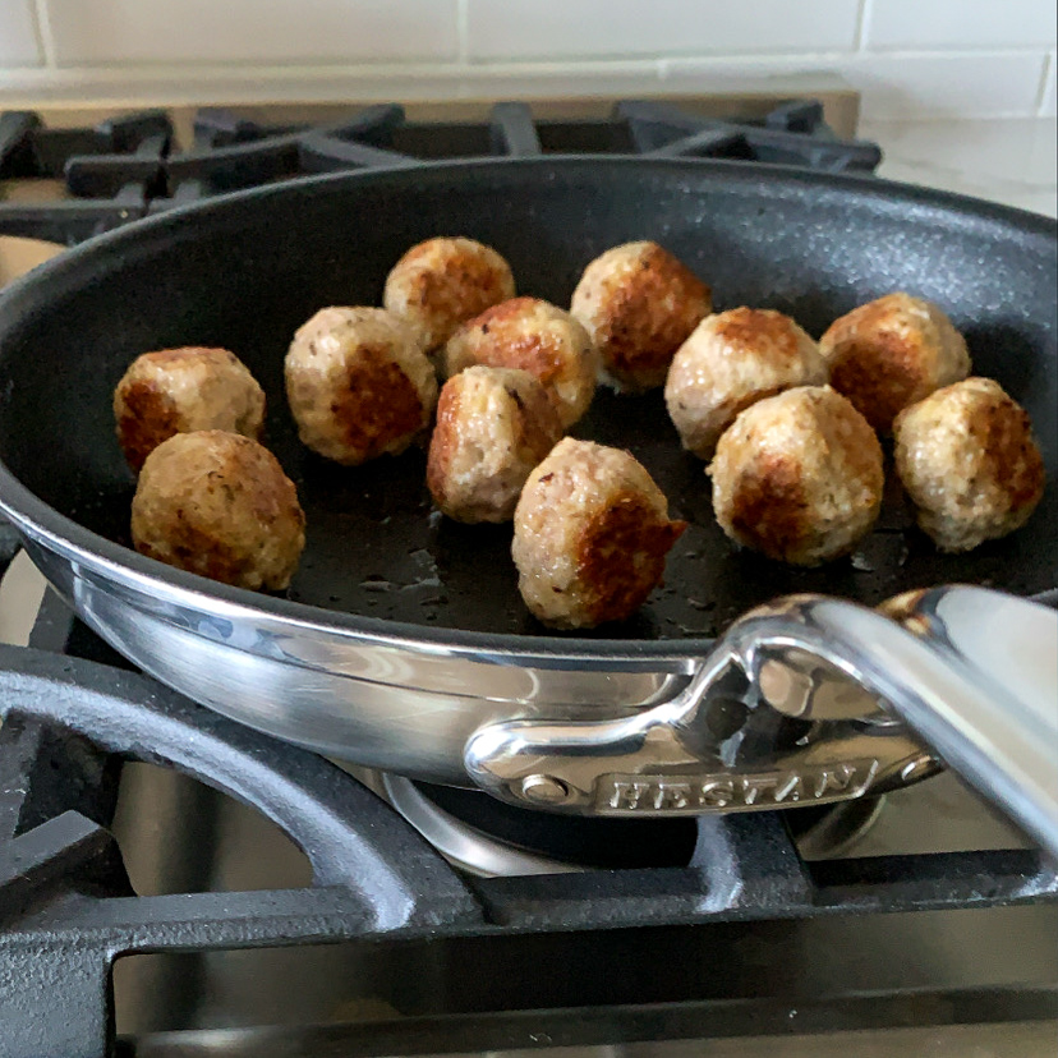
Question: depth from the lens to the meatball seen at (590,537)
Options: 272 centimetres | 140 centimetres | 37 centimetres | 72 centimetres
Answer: 37 centimetres

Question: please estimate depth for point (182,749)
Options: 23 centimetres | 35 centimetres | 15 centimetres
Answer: 35 centimetres

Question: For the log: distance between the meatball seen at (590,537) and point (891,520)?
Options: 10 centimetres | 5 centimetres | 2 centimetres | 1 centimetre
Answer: 10 centimetres

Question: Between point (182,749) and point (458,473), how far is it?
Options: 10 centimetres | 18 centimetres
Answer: 10 centimetres

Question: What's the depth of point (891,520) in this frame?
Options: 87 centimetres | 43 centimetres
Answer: 43 centimetres

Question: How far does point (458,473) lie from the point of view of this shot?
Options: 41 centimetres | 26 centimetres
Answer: 41 centimetres

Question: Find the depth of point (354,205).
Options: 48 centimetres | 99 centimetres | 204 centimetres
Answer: 48 centimetres

